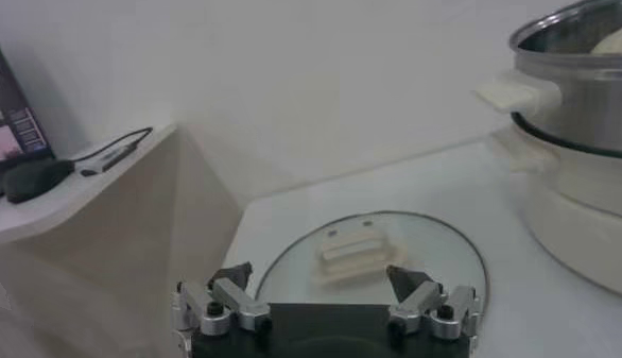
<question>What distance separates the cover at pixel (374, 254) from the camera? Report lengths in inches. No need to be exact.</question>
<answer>16</answer>
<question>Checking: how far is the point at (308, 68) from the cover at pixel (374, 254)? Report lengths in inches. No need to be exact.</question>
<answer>14</answer>
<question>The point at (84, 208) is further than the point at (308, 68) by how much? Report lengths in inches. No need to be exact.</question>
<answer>6</answer>
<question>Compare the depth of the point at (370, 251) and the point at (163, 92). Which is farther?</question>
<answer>point at (163, 92)</answer>
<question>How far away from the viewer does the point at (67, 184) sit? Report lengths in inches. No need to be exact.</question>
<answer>18</answer>
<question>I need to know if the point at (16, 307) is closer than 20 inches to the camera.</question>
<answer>no</answer>
